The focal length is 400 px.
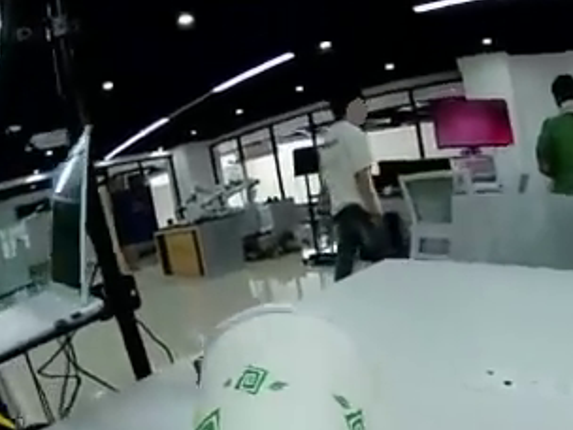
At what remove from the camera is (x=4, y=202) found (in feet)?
15.020

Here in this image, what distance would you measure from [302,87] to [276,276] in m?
2.873

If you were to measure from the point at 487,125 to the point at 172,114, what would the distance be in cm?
420.9

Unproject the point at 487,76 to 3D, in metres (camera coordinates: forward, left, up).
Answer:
(4.033, -2.287, 1.741)

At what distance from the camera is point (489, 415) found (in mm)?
353

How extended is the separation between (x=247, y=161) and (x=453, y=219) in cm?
500.4

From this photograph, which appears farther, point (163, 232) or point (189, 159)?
point (189, 159)

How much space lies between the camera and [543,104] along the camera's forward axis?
12.122ft

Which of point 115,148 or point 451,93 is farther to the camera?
point 115,148

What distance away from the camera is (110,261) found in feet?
2.157

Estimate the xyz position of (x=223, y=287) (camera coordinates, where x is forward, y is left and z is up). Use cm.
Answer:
(414.7, 67.2, -76.7)

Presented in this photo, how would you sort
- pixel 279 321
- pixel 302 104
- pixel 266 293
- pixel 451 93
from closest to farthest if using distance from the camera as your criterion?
1. pixel 279 321
2. pixel 266 293
3. pixel 451 93
4. pixel 302 104

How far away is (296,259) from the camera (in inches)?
197.29

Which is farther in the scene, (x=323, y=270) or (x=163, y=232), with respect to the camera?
(x=163, y=232)

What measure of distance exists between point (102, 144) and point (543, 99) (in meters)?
6.021

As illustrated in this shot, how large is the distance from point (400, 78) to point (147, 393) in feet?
18.046

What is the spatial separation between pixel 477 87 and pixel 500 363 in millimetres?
4489

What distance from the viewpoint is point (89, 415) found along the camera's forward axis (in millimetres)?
479

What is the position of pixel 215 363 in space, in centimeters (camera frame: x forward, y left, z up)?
(11.9, 2.3, -4.7)

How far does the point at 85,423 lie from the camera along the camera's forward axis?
45.8cm

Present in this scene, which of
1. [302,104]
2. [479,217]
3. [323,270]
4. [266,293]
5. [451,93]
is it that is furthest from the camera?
[302,104]

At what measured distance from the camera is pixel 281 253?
5302 millimetres

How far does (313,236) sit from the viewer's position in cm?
493.2
